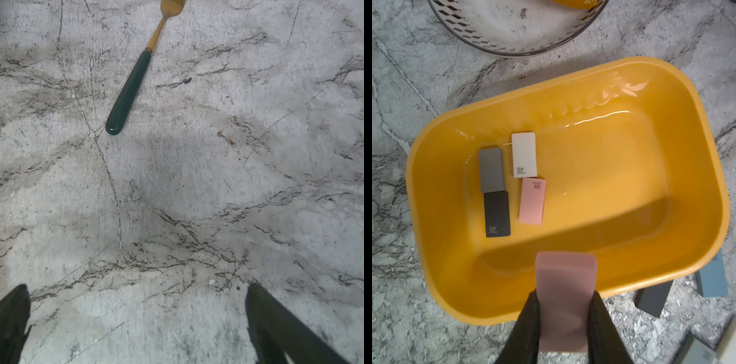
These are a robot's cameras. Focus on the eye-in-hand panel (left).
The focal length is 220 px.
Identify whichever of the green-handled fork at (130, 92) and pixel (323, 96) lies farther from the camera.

pixel (323, 96)

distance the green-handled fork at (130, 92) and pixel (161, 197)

~0.092 meters

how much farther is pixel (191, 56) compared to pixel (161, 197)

~0.037 meters

